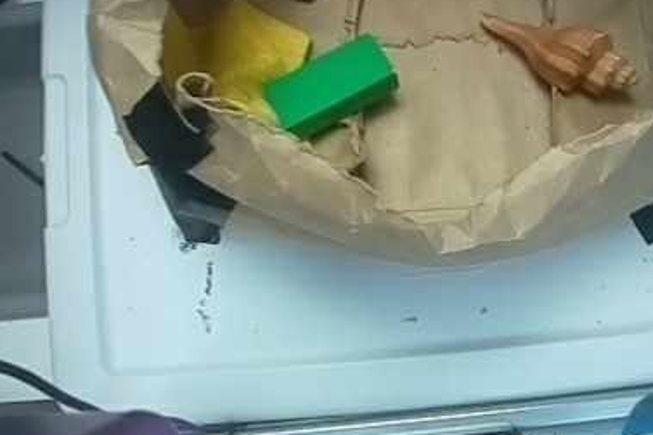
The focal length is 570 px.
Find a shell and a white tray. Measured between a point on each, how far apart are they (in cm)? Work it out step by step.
Shell: pixel (567, 54), depth ≈ 27.1 cm
White tray: pixel (465, 324), depth ≈ 29.1 cm
Gap across the image ≈ 14.0 cm
Depth gap = 29.1 − 27.1 = 2.0 cm
Straight-line distance = √(gap across the image² + depth gap²) = √(14.0² + 2.0²) = 14.1 cm
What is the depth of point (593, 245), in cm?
29.3
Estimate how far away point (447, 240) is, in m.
0.184
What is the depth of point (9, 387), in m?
0.299
